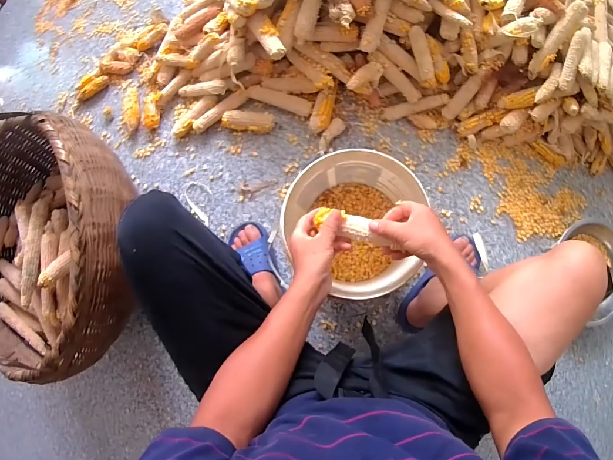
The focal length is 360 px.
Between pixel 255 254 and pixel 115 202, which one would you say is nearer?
pixel 115 202

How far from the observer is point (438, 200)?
0.819 metres

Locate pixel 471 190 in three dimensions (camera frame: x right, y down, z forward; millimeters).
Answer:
(403, -100, 821)

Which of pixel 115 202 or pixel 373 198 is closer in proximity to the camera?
pixel 115 202

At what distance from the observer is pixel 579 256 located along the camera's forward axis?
0.360m

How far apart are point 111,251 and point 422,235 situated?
1.607 ft

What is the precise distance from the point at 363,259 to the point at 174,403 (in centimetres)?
62.3

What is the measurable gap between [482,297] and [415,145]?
0.526m

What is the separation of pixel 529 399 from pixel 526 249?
59.4 centimetres

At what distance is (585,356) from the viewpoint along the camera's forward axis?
75.8 centimetres

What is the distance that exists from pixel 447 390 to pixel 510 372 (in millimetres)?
124

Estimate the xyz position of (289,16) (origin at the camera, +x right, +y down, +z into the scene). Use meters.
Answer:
(-0.057, -0.464, 0.693)

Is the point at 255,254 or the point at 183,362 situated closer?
the point at 183,362

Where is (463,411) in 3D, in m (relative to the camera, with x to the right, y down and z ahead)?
(0.205, 0.250, 0.414)

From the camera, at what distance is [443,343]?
1.564ft

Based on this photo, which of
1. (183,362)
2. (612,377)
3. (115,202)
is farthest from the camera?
(612,377)

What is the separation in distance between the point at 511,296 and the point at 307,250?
290 millimetres

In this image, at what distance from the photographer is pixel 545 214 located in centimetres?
79.2

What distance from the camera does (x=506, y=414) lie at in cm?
32.3

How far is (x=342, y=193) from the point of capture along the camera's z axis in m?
0.796

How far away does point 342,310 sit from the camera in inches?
31.79

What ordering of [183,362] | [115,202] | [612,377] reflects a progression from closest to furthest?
[183,362], [115,202], [612,377]

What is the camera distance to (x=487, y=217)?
2.645 ft
